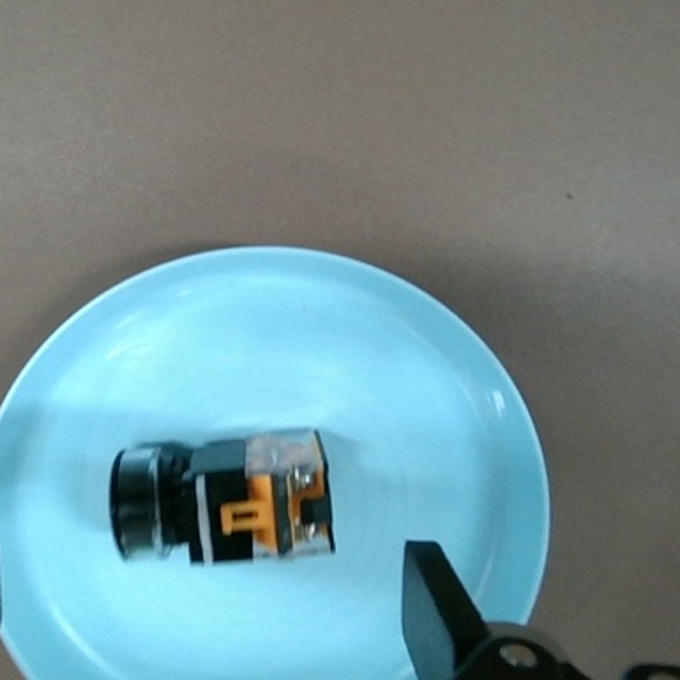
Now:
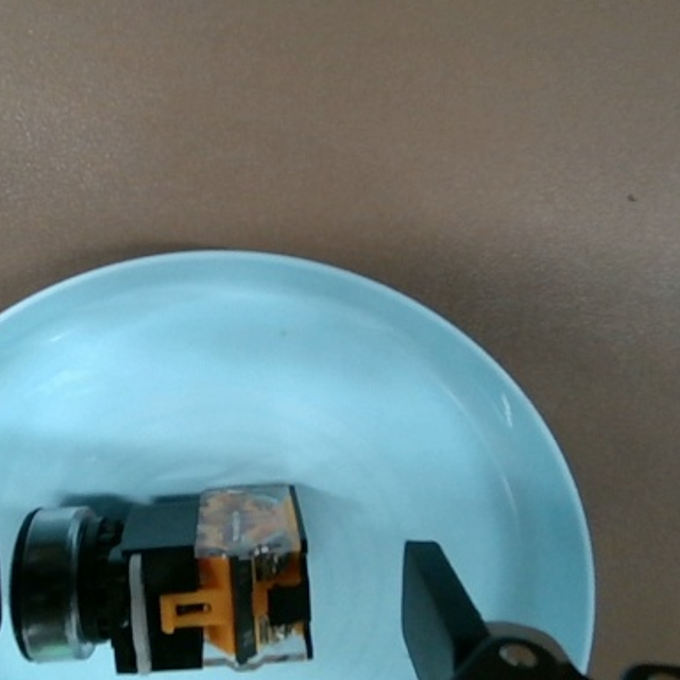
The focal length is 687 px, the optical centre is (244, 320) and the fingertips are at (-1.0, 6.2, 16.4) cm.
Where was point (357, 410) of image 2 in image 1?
[365, 370]
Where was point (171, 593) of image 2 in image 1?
[229, 503]
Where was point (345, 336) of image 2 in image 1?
[352, 310]
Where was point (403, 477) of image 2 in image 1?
[402, 421]
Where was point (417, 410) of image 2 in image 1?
[411, 368]
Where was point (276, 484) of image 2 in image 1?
[304, 429]
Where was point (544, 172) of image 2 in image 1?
[501, 178]
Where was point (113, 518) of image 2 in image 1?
[181, 456]
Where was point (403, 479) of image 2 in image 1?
[402, 423]
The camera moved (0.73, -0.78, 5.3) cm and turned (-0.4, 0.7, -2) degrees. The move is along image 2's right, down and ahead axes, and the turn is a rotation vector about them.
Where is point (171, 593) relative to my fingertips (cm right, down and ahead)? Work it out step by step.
In image 1: (229, 503)
Lens distortion: small
Corrected for the turn = (229, 503) rotated by (0.4, -0.7, 2) degrees = (214, 497)
Parallax in y = 497 - 593 = -96 px
Pixels from centre = 497 - 320 = 177 px
Depth = (focal length * move down - pixels from centre * move ahead) / parallax = (687 * (-0.78) - 177 * 5.3) / (-96) = (-535.86 - 938.1) / (-96) = -1473.96 / (-96) = 15.4 cm
Right of the camera = (x - centre x) * depth / focal length = (171 - 244) * 15.4 / 687 = -1.6 cm
Down from the camera = (y - centre y) * depth / focal length = (593 - 320) * 15.4 / 687 = 6.1 cm
Offset = (right, down, depth) - fingertips = (-1.6, 6.1, 15.4) - (-1.0, 6.2, 16.4) = (-0.6, -0.1, -1.0) cm
Would the fingertips close on that exact spot? yes
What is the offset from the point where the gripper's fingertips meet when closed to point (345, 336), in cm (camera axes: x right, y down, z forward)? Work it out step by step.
In image 1: (352, 310)
Lens distortion: small
Corrected for the turn = (352, 310) rotated by (0.4, -0.7, 2) degrees = (344, 309)
Parallax in y = 309 - 336 = -27 px
Pixels from centre = 309 - 320 = -11 px
Depth = (focal length * move down - pixels from centre * move ahead) / parallax = (687 * (-0.78) - (-11) * 5.3) / (-27) = (-535.86 - (-58.3)) / (-27) = -477.56 / (-27) = 17.7 cm
Right of the camera = (x - centre x) * depth / focal length = (345 - 244) * 17.7 / 687 = 2.6 cm
Down from the camera = (y - centre y) * depth / focal length = (336 - 320) * 17.7 / 687 = 0.4 cm
Offset = (right, down, depth) - fingertips = (2.6, 0.4, 17.7) - (-1.0, 6.2, 16.4) = (3.6, -5.8, 1.3) cm
Would the fingertips close on that exact spot? no
